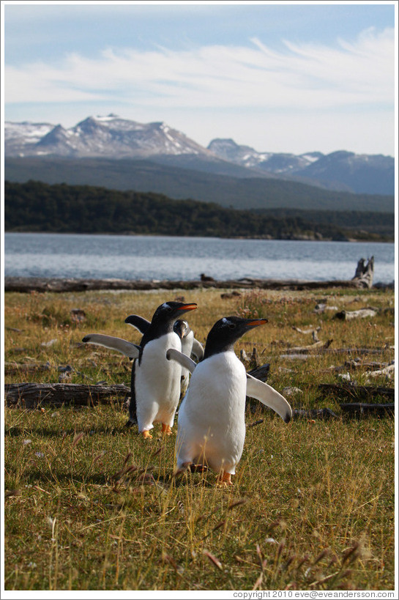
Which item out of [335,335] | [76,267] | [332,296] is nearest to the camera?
[335,335]

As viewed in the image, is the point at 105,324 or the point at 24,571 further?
the point at 105,324

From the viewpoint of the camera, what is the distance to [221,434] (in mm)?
6023

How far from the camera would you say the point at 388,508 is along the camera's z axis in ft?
18.6

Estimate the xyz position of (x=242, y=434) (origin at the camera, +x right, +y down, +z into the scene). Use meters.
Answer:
(0.44, 1.37, 6.19)

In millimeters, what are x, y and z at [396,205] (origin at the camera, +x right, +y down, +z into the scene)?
(2046, -981, 6293)

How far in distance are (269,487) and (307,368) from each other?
5450 mm

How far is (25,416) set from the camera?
26.7 feet

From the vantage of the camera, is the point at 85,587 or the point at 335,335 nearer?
the point at 85,587

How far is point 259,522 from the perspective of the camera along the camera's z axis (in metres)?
5.18

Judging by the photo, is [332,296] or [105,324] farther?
[332,296]

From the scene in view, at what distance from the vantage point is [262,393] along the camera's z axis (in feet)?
21.6

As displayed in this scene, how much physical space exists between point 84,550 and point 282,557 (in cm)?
149

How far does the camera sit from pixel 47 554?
4402 millimetres

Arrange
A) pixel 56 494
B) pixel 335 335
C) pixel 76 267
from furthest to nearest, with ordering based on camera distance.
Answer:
pixel 76 267 → pixel 335 335 → pixel 56 494

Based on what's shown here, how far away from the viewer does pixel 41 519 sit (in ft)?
16.3

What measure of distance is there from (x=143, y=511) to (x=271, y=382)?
5093 millimetres

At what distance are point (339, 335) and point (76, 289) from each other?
18386mm

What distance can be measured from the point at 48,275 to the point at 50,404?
39.8 metres

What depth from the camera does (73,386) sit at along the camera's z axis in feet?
29.2

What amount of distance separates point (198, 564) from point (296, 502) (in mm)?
1212

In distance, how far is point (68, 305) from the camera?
22.7m

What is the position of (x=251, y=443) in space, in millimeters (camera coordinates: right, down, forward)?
(624, 1724, 7277)
